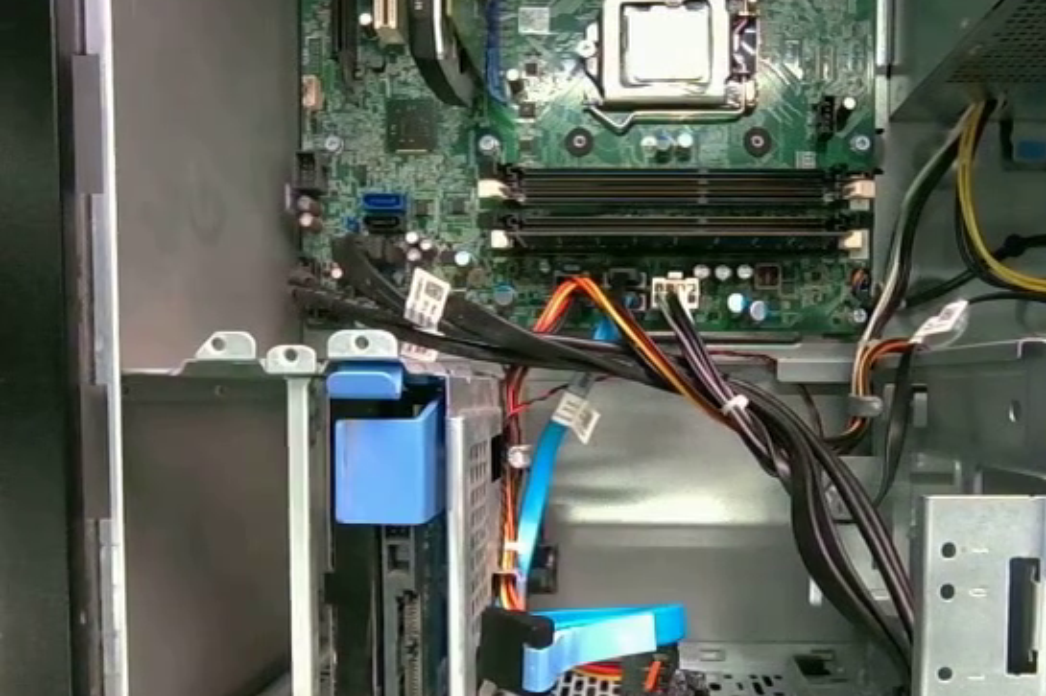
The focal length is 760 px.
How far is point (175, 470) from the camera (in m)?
0.24
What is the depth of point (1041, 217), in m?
0.33
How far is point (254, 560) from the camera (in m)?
0.29
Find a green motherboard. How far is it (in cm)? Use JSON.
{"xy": [641, 123], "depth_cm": 32.0}
